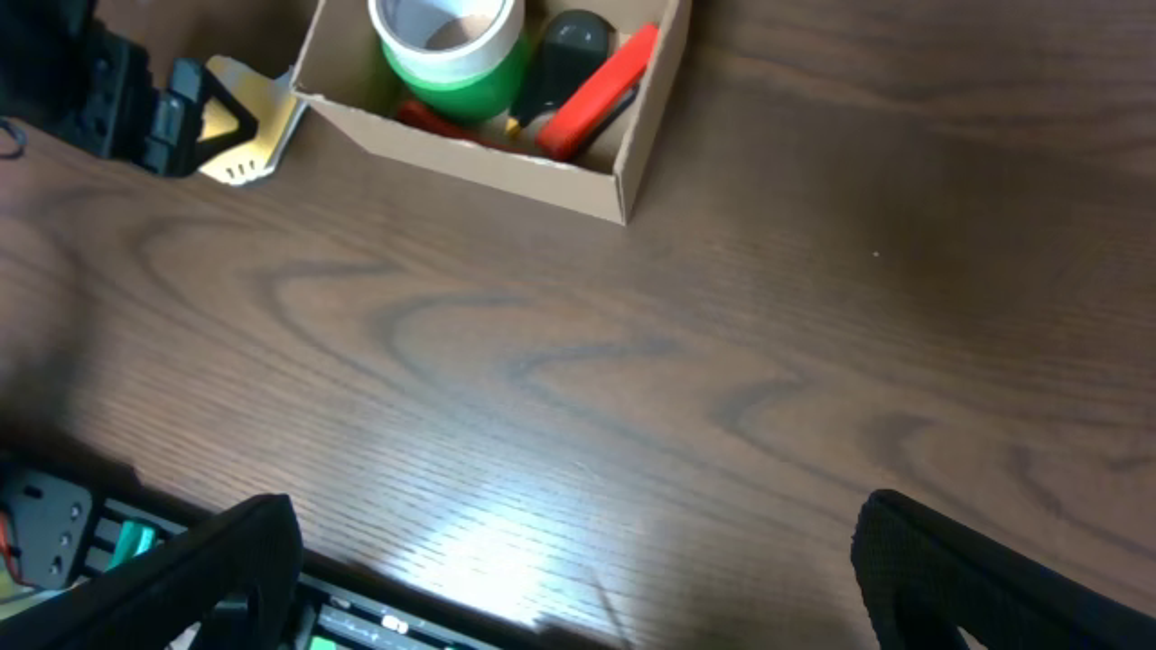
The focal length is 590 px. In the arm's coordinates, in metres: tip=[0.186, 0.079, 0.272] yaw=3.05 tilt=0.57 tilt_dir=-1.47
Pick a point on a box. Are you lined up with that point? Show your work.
Box: pixel (347, 83)
Where the gripper would land: (627, 434)
Offset right in the image ≈ -0.170 m
Offset up in the image ≈ 0.214 m
Image right, in the arm's axes = (cos(yaw), sin(yaw)) = (cos(3.05), sin(3.05)) = (-0.996, 0.091)
Image up, in the arm's axes = (-sin(yaw), cos(yaw)) = (-0.091, -0.996)
Move = offset right × image right + offset up × image up = -0.170 × (-0.996, 0.091) + 0.214 × (-0.091, -0.996) = (0.150, -0.229) m
New position = tip + move = (0.186, 0.079) + (0.150, -0.229) = (0.336, -0.150) m
Distance to move = √(0.150² + (-0.229)²) = 0.274 m
Lined up (within 0.02 m)? 0.274 ≥ 0.02, so no
